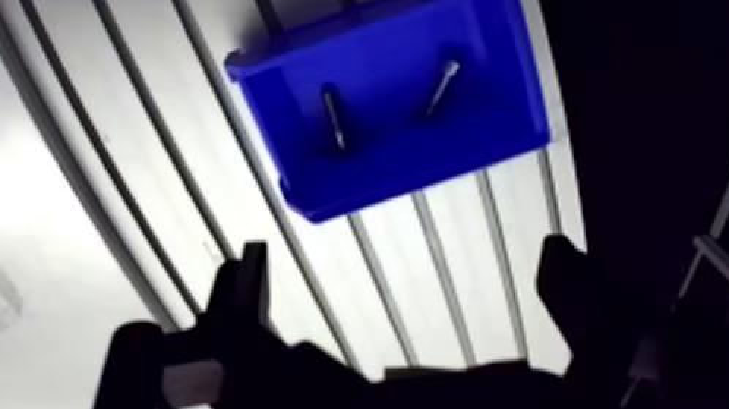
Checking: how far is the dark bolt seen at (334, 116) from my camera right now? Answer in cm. ~36.6 centimeters.
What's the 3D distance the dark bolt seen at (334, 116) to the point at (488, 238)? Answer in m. ~0.161 meters.
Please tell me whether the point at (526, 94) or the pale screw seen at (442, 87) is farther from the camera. The pale screw seen at (442, 87).
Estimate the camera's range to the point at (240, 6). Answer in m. ~0.336 meters.
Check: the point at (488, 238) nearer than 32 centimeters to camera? No.
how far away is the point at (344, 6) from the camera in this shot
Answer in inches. ~13.8 inches.
